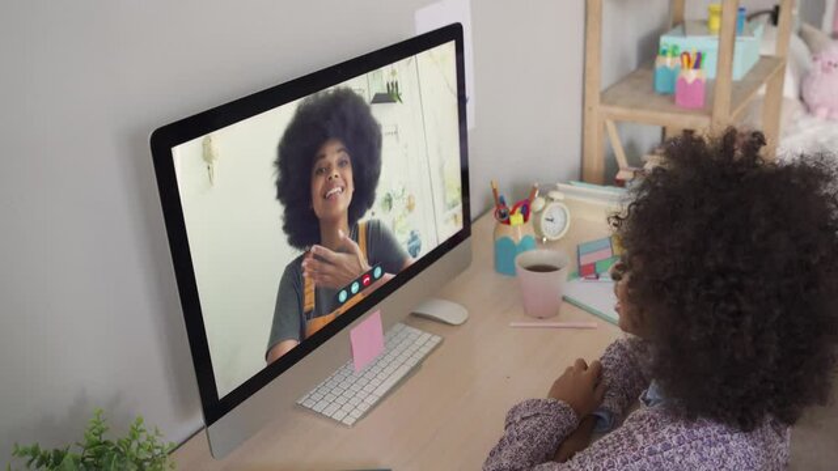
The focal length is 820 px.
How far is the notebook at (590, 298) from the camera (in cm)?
137.1
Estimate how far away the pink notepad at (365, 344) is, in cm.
115.7
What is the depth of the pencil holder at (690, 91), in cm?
176.8
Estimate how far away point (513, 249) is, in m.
1.45
